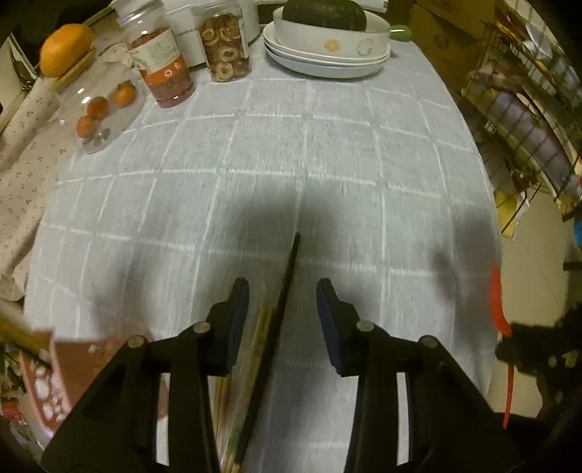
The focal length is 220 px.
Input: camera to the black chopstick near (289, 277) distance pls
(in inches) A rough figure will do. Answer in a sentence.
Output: Seen from the camera, the black chopstick near (289, 277) lies at a depth of 6 inches.
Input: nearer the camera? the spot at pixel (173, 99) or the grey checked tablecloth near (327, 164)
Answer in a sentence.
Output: When the spot at pixel (173, 99) and the grey checked tablecloth near (327, 164) are compared by distance to the camera, the closer is the grey checked tablecloth near (327, 164).
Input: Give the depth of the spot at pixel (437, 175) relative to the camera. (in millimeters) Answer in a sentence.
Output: The camera is separated from the spot at pixel (437, 175) by 175 millimeters.
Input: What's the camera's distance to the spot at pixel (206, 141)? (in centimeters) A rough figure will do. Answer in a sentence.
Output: The distance from the camera to the spot at pixel (206, 141) is 20 centimeters.
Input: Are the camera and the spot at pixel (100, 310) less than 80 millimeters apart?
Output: No.
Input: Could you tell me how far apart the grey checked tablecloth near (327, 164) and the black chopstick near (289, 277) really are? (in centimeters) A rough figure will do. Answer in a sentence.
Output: A string stretched from the grey checked tablecloth near (327, 164) to the black chopstick near (289, 277) would measure 10 centimeters.
